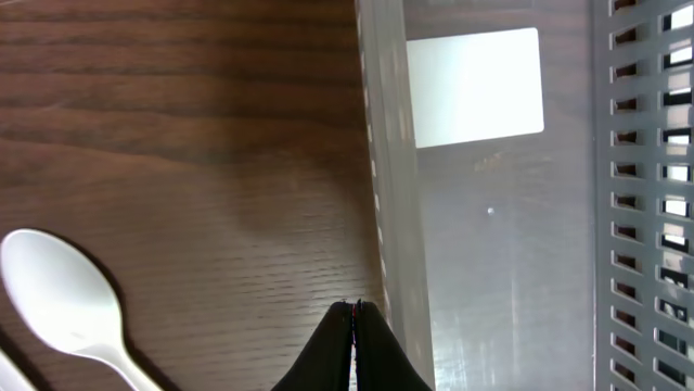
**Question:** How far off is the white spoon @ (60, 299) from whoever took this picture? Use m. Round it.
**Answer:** The camera is 0.15 m from the white spoon @ (60, 299).

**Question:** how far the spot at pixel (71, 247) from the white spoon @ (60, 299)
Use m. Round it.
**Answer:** Best guess: 0.02 m.

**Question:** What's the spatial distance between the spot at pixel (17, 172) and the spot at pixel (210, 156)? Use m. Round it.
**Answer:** I get 0.08 m.

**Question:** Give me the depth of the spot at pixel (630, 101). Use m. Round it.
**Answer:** Maybe 0.15 m.

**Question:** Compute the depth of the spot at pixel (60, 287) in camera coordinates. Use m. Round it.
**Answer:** Around 0.15 m.

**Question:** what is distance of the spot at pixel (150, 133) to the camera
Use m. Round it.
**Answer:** Approximately 0.14 m.

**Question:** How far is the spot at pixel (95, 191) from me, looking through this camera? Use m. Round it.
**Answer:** That's 0.15 m.

